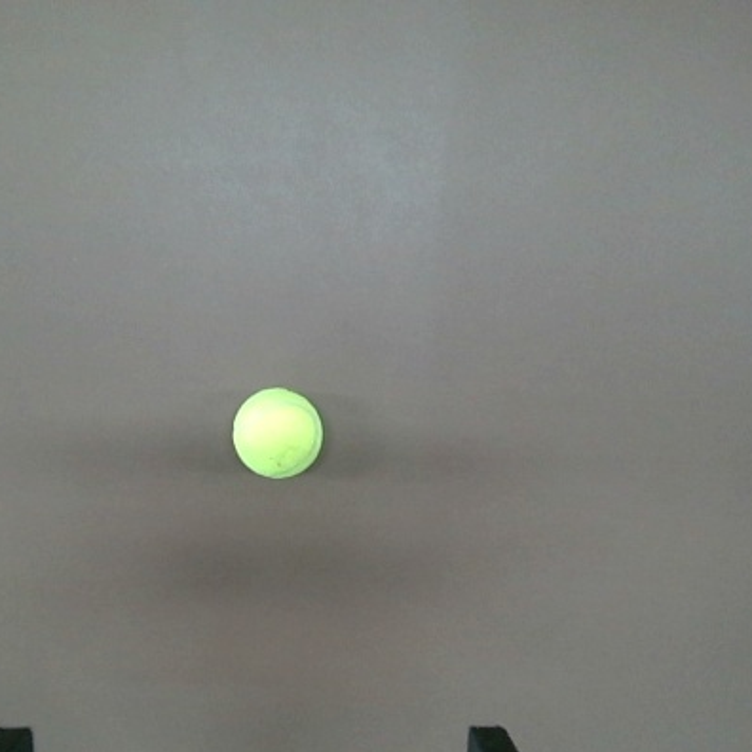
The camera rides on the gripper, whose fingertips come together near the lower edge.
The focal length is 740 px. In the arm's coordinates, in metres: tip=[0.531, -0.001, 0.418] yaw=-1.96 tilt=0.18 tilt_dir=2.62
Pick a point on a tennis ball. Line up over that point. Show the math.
Tennis ball: at (280, 432)
Spot straight below the gripper: (297, 413)
Gap right in the image ≈ -0.013 m
Gap up in the image ≈ -0.012 m
Image right, in the arm's axes = (cos(yaw), sin(yaw)) = (cos(-1.96), sin(-1.96)) = (-0.379, -0.925)
Image up, in the arm's axes = (-sin(yaw), cos(yaw)) = (0.925, -0.379)
Move = gap right * image right + gap up * image up = -0.013 * (-0.379, -0.925) + (-0.012) * (0.925, -0.379) = (-0.006, 0.017) m
New position = tip + move = (0.531, -0.001) + (-0.006, 0.017) = (0.525, 0.016) m
Distance to move = sqrt((-0.006)^2 + 0.017^2) = 0.018 m
Already lined up (within 0.02 m)? 0.018 < 0.02, so yes
